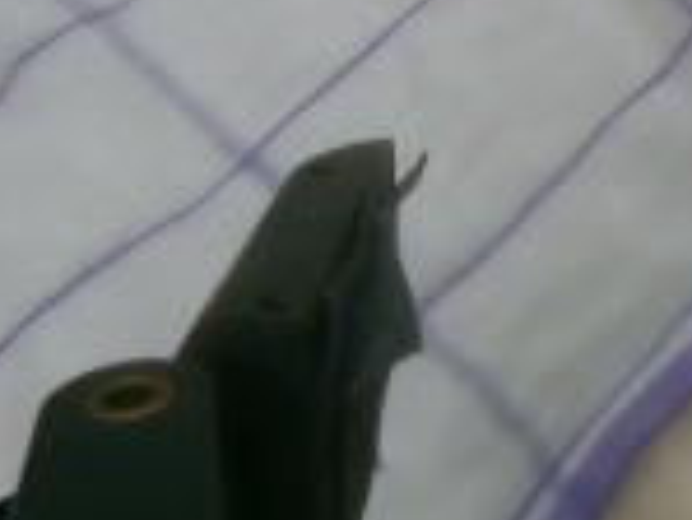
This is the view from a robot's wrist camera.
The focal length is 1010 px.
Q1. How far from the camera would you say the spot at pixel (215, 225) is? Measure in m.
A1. 0.182 m

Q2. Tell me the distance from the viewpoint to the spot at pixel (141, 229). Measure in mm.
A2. 183 mm

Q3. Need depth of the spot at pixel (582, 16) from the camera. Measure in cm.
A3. 18.7 cm

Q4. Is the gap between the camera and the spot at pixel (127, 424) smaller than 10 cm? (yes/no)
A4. yes

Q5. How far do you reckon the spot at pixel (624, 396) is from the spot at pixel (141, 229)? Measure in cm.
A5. 8.7 cm

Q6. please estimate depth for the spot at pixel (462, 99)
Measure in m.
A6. 0.184 m

